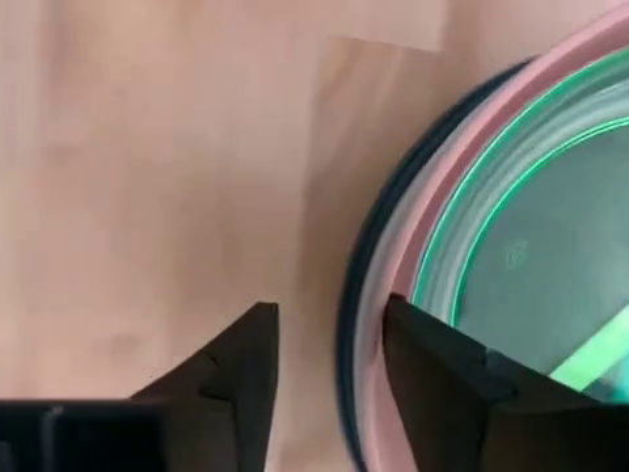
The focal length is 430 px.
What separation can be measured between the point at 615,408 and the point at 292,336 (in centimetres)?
12.3

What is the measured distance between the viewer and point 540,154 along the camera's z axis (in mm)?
126

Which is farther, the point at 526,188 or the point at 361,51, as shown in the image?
the point at 361,51

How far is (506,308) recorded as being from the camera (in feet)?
0.458

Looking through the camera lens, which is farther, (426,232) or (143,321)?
(143,321)

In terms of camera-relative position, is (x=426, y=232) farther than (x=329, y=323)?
No

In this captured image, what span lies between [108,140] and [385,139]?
3.78 inches

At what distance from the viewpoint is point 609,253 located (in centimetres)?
14.4

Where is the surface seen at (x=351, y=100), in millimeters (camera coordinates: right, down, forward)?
(13, -48, 153)

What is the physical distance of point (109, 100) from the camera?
5.39 inches

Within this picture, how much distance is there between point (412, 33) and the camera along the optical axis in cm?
15.5

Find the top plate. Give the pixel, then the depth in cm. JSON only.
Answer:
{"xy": [573, 274], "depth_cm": 14.3}

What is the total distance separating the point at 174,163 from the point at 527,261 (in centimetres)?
12.0

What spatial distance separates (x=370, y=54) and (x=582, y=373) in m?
0.132

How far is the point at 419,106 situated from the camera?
15.8 centimetres

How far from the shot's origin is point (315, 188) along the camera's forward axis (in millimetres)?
153

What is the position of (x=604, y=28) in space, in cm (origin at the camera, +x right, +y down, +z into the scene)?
(7.1, -5.1, 10.7)

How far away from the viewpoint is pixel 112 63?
136mm
